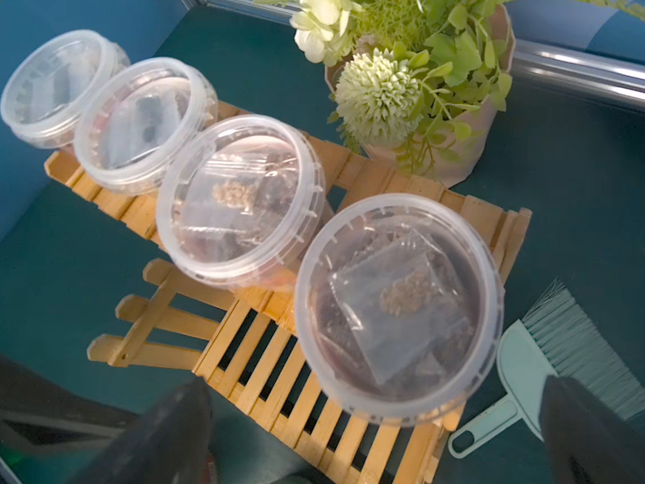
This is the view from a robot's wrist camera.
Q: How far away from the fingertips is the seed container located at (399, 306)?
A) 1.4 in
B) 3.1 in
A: A)
